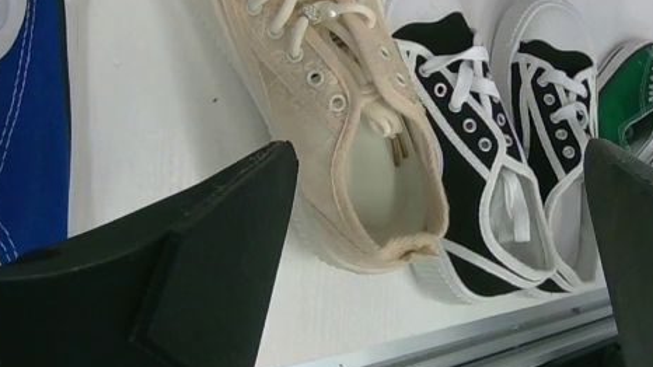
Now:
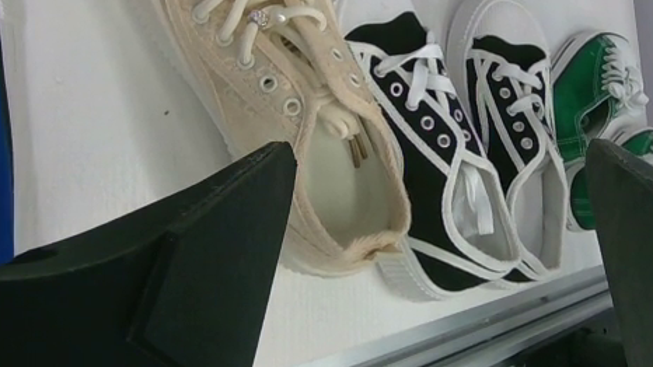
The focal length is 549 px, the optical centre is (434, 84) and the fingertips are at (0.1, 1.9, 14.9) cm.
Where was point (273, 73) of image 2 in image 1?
[321, 68]
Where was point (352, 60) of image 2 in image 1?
[399, 59]
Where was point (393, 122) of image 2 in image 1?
[435, 123]
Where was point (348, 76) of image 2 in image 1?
[394, 75]
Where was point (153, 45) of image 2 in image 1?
[206, 34]
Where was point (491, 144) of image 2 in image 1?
[532, 151]
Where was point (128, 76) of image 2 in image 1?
[181, 62]
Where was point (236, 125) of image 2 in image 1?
[281, 117]
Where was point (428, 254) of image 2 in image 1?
[462, 257]
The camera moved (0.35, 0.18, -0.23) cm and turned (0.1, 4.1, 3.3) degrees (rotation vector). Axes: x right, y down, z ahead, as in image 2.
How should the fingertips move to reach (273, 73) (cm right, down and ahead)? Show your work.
Match in image 1: (321, 68)
Lens distortion: small
Without the rotation = (321, 68) rotated by (-0.1, -4.1, -3.3) degrees = (279, 76)
Shift in x = 279 - 273 = 6 px, too small to triangulate
Depth by eye: about 26.1 cm
Right of the camera = (x - centre x) * depth / focal length = (273 - 434) * 26.1 / 549 = -7.7 cm
Down from the camera = (y - centre y) * depth / focal length = (73 - 84) * 26.1 / 549 = -0.5 cm
Offset = (right, down, depth) - fingertips = (-7.7, -0.5, 26.1) - (0.1, 1.9, 14.9) = (-7.8, -2.4, 11.2) cm
Is that point where the fingertips would close? no
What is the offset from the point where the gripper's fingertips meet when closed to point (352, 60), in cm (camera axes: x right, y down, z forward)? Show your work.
Match in image 1: (399, 59)
Lens distortion: small
Without the rotation = (399, 59) rotated by (-0.1, -4.1, -3.3) degrees = (358, 63)
Shift in x = 358 - 352 = 6 px, too small to triangulate
Depth by eye: about 28.4 cm
Right of the camera = (x - centre x) * depth / focal length = (352 - 434) * 28.4 / 549 = -4.2 cm
Down from the camera = (y - centre y) * depth / focal length = (60 - 84) * 28.4 / 549 = -1.2 cm
Offset = (right, down, depth) - fingertips = (-4.2, -1.2, 28.4) - (0.1, 1.9, 14.9) = (-4.3, -3.1, 13.5) cm
Is that point where the fingertips would close? no
